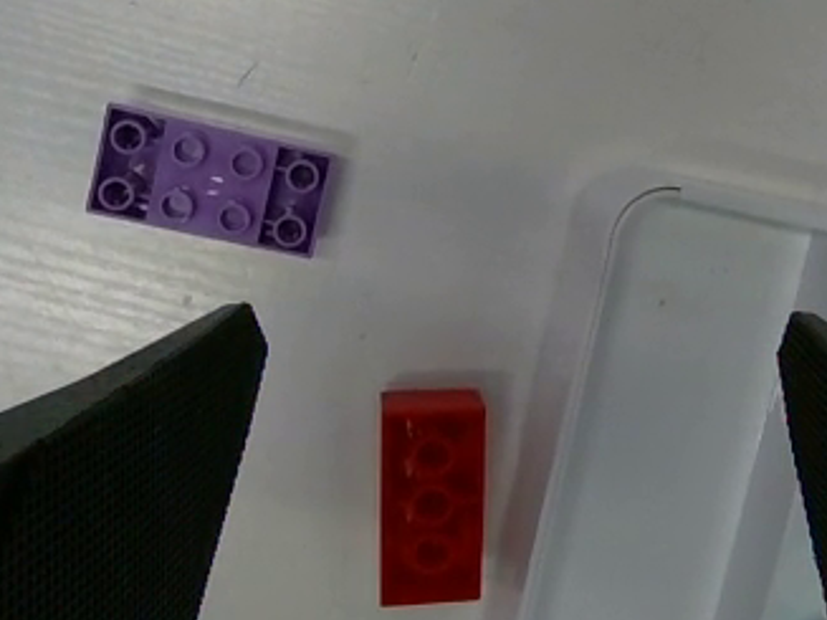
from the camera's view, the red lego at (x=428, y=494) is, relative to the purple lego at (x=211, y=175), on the right.
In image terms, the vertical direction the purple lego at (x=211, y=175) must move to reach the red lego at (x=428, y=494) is down.
